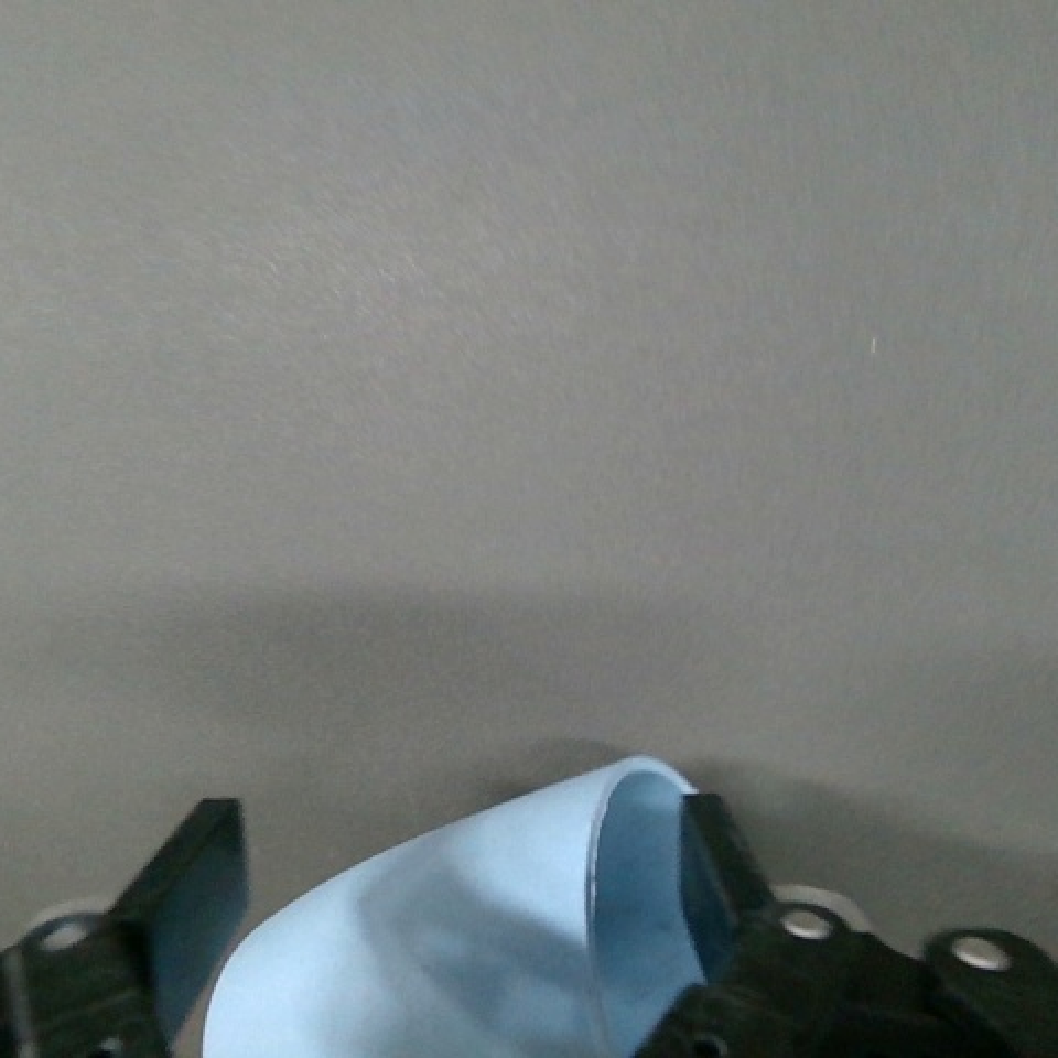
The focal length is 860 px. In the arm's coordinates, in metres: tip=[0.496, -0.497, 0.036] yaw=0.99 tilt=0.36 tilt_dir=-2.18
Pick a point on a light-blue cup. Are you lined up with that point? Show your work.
Light-blue cup: pixel (446, 951)
Spot straight below the gripper: (464, 861)
Error right in the image ≈ 0.004 m
Error up in the image ≈ -0.007 m
Image right, in the arm's axes = (cos(yaw), sin(yaw)) = (cos(0.99), sin(0.99)) = (0.549, 0.836)
Image up, in the arm's axes = (-sin(yaw), cos(yaw)) = (-0.836, 0.549)
Move = error right × image right + error up × image up = 0.004 × (0.549, 0.836) + (-0.007) × (-0.836, 0.549) = (0.008, 0.000) m
Goal = tip + move = (0.496, -0.497) + (0.008, 0.000) = (0.504, -0.497) m
Length of the move = √(0.008² + 0.000²) = 0.008 m
Lined up (within 0.02 m)? 0.008 < 0.02, so yes
